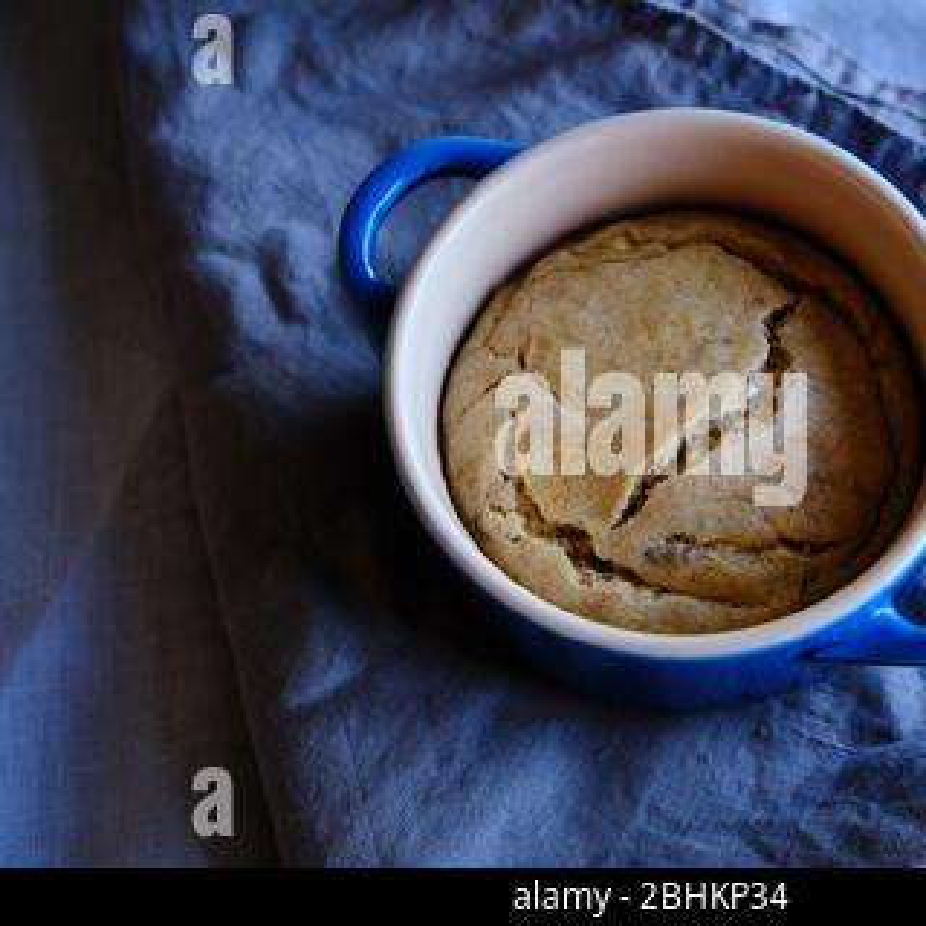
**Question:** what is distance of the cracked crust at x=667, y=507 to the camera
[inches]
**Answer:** 16.7 inches.

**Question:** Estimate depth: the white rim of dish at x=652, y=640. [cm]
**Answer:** It's about 40.2 centimeters away.

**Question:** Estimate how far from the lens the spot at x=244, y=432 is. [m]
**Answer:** The camera is 0.463 meters from the spot at x=244, y=432.

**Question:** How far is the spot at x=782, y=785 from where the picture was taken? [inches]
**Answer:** Roughly 17.4 inches from the viewpoint.

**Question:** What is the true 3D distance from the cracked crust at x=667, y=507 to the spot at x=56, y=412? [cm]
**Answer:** Roughly 14.0 centimeters.

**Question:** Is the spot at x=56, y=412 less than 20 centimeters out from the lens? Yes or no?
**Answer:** no

